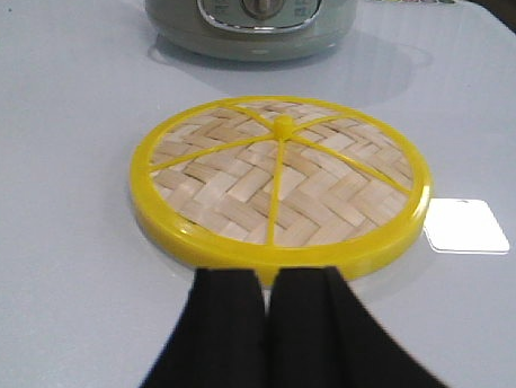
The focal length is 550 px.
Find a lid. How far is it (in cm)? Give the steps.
Location: (266, 184)
Edge pixels: (132, 198), (431, 180)
Size in pixels = √((431 - 132)² + (198 - 180)²) = 300 px
True size ≈ 20.9 cm
Distance from the camera = focal length · true size / size in pixels = 550 · 20.9 / 300 = 38.3 cm
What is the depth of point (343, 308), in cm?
9.5
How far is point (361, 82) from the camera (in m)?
0.58
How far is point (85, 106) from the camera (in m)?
0.51
